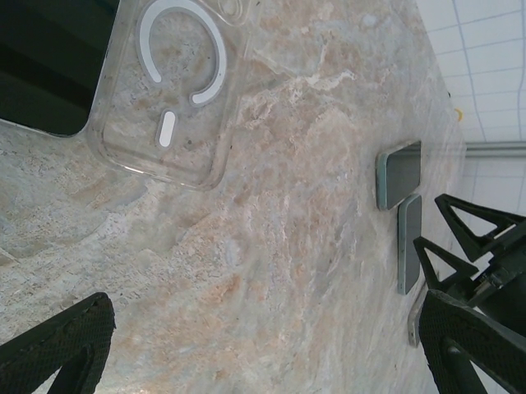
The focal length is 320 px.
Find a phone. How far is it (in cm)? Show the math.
Location: (399, 163)
Edge pixels: (399, 146), (399, 203)
Span in pixels = 203 − 146 = 57 px
Real span ≈ 7.4 cm
Depth = focal length × real span ÷ span in pixels = 320 × 7.4 ÷ 57 = 41.5 cm
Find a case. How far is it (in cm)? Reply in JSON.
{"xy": [132, 103], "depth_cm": 16.0}
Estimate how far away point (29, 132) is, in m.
0.129
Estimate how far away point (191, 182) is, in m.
0.190
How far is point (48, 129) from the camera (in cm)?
12.7
